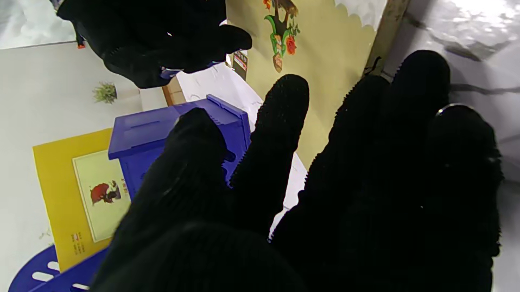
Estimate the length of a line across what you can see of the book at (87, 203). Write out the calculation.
Actual span ≈ 13.4 cm
Endpoints: (72, 138), (99, 250)
Span in pixels = √((99 − 72)² + (250 − 138)²) = 115 px
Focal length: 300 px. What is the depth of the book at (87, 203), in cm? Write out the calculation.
Depth = focal length × actual span / span in pixels = 300 × 13.4 / 115 = 35.0 cm
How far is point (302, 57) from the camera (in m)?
0.158
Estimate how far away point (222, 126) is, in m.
0.292
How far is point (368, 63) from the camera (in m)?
0.118
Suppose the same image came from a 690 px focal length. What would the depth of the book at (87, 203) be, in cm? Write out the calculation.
Depth = focal length × actual span / span in pixels = 690 × 13.4 / 115 = 80.4 cm
